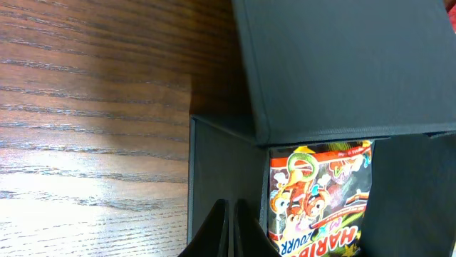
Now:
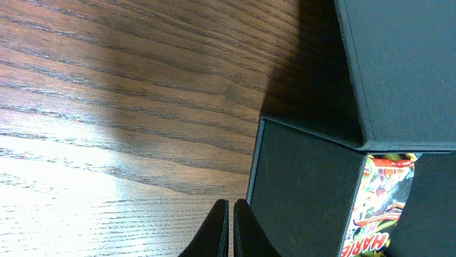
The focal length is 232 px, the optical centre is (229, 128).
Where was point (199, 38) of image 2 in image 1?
[122, 45]
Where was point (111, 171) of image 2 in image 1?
[39, 196]
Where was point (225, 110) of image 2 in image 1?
[164, 118]
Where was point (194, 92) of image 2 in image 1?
[125, 103]
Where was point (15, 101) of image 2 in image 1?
out of view
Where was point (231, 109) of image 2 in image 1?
[171, 117]
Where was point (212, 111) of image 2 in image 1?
[149, 121]
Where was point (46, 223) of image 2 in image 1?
out of view
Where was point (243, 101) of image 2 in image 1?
[184, 107]
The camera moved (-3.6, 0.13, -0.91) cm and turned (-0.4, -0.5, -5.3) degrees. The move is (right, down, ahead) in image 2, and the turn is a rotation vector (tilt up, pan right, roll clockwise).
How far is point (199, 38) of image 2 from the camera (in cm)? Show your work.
In image 1: (122, 45)
Lens distortion: small
Without the rotation = (122, 45) rotated by (0.4, 0.5, 5.3) degrees = (132, 34)
Disparity in x = 132 - 199 = -67 px
Pixels from centre = 132 - 229 = -97 px
Depth = (focal length * move right - pixels from centre * move ahead) / disparity = (232 * (-3.6) - (-97) * (-0.91)) / (-67) = (-835.2 - 88.27) / (-67) = -923.47 / (-67) = 13.8 cm
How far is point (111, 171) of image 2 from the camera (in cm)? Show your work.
In image 1: (39, 196)
Lens distortion: small
Without the rotation = (39, 196) rotated by (0.4, 0.5, 5.3) degrees = (37, 176)
Disparity in x = 37 - 111 = -74 px
Pixels from centre = 37 - 229 = -192 px
Depth = (focal length * move right - pixels from centre * move ahead) / disparity = (232 * (-3.6) - (-192) * (-0.91)) / (-74) = (-835.2 - 174.72) / (-74) = -1009.92 / (-74) = 13.6 cm
